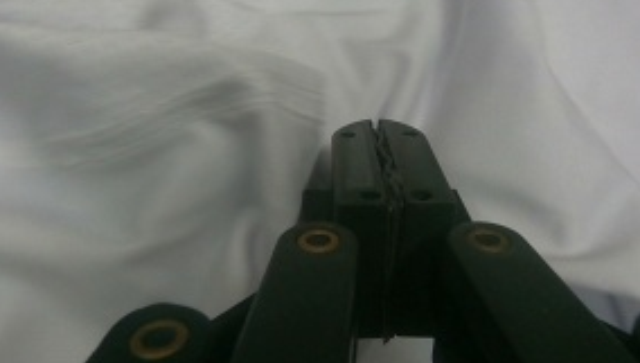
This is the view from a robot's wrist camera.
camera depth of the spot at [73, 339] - 9 cm
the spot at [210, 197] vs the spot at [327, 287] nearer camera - the spot at [327, 287]
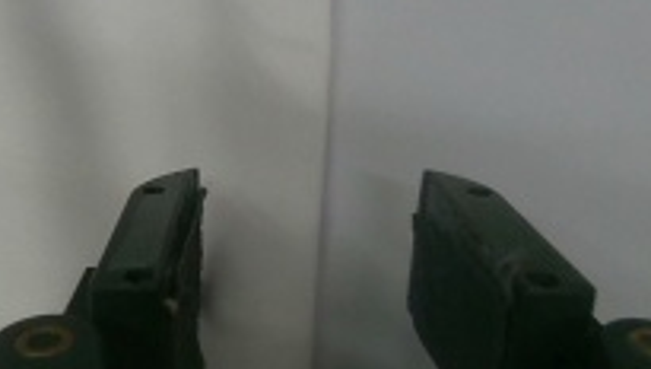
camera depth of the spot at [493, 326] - 7 cm
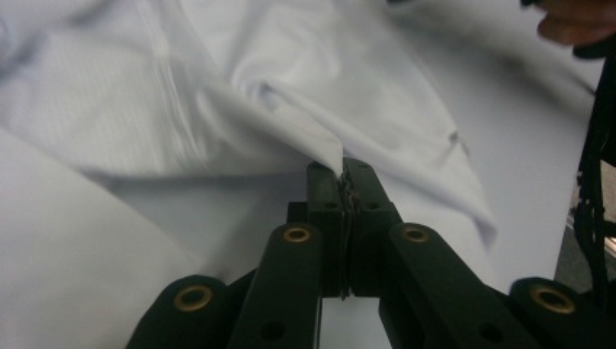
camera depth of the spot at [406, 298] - 6 cm
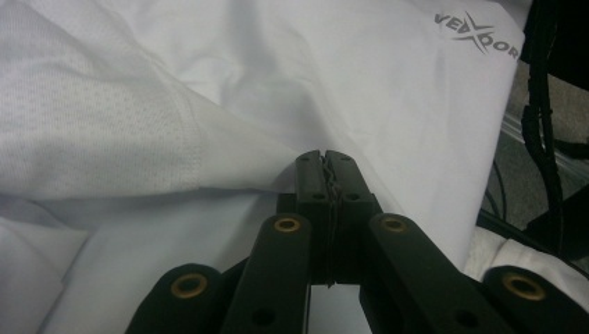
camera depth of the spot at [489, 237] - 22 cm
